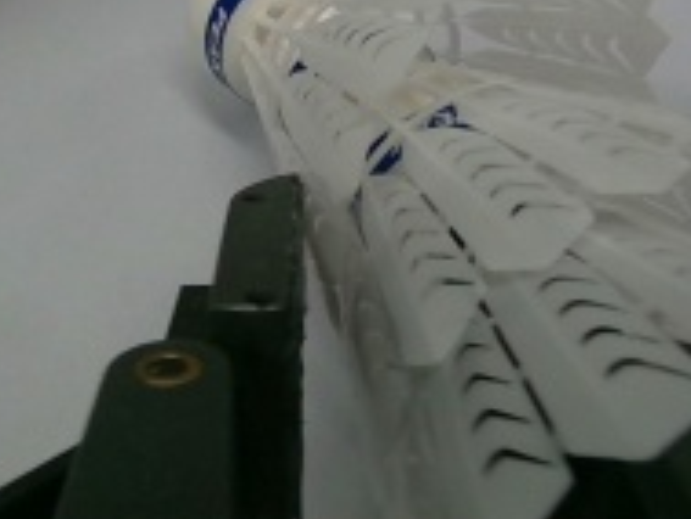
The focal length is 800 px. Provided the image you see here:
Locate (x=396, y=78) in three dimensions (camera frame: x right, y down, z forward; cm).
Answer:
(0.6, -2.2, 9.6)

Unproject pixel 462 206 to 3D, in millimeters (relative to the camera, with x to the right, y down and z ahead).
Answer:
(12, -6, 84)

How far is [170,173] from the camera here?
143 mm

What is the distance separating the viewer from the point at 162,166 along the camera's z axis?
145 millimetres

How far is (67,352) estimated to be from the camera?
0.126 m

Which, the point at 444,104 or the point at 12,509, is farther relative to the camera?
the point at 444,104

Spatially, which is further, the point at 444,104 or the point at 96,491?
the point at 444,104

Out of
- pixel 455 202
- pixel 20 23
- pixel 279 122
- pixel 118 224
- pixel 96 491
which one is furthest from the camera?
pixel 20 23

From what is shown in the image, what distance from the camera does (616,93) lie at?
142 millimetres

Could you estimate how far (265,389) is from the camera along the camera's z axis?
72mm

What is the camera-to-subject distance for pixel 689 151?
12.7 cm

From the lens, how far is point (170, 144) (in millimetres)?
147

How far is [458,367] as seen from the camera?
7.5 centimetres

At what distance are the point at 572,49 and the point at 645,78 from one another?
0.56 inches

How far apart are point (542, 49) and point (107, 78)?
8.6 cm

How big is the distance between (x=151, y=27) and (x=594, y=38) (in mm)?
90

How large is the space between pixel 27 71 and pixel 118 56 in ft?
0.063

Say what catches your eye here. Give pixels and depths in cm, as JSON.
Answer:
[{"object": "shuttlecock", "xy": [484, 122], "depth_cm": 9.5}]
